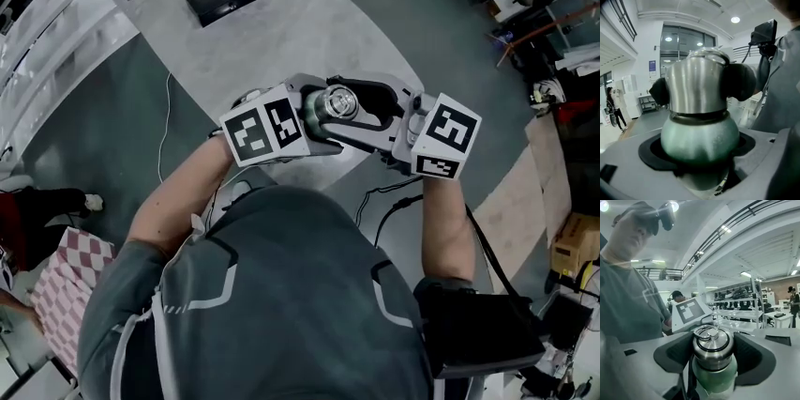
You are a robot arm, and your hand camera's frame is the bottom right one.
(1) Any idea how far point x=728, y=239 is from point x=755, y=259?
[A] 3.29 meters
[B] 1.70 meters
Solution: [B]
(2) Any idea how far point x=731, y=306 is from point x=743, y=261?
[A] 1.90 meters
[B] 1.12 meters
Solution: [A]
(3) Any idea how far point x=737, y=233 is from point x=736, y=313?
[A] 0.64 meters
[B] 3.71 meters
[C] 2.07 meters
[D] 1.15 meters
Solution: [C]
